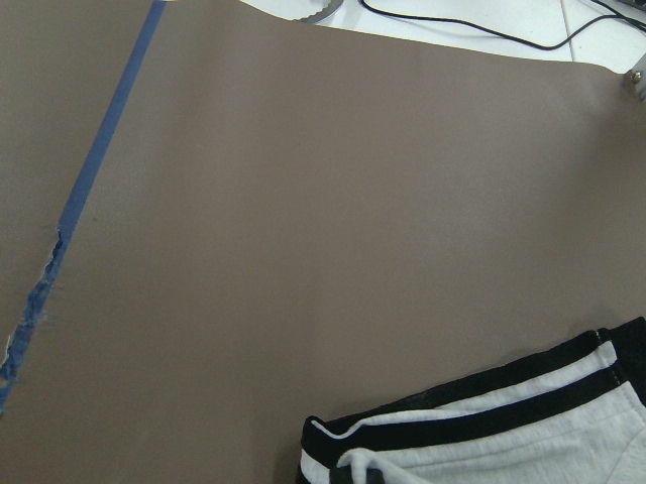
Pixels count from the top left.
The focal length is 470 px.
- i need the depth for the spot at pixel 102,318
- Estimated at 24.3 cm.
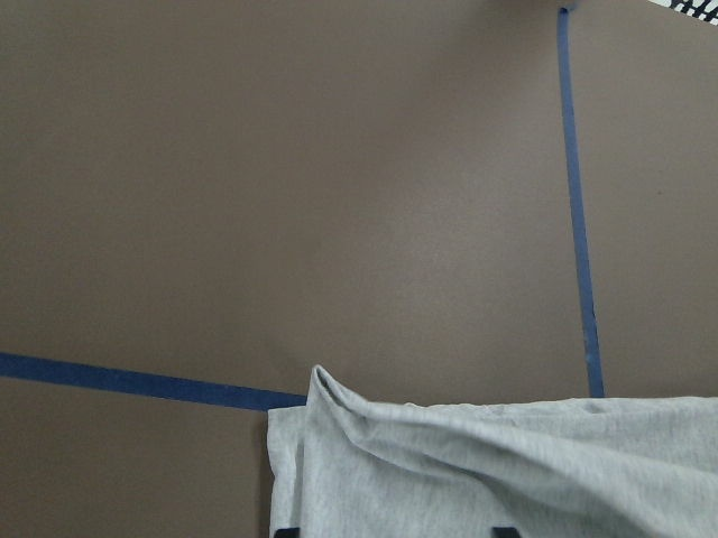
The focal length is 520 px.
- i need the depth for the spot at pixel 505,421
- Estimated at 27.3 cm.
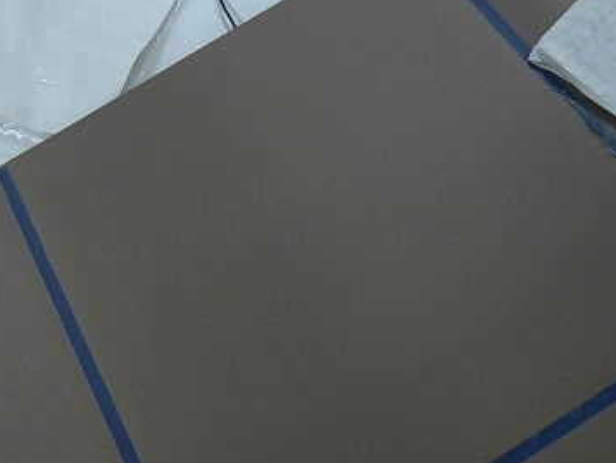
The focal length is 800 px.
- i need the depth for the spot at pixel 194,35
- Estimated at 80.7 cm.
